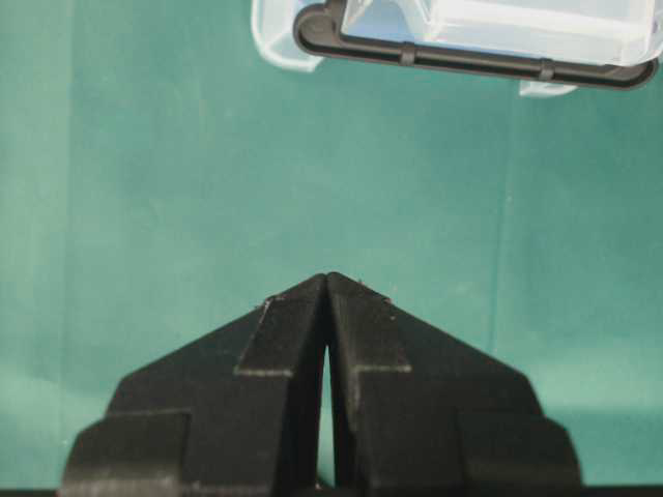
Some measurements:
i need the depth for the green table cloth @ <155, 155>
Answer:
35.0 centimeters.
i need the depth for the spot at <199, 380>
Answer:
8.4 centimeters.
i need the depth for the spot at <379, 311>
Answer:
11.3 centimeters.
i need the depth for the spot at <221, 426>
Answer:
7.5 centimeters.
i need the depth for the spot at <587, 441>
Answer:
40.4 centimeters.
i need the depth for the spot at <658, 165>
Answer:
39.2 centimeters.
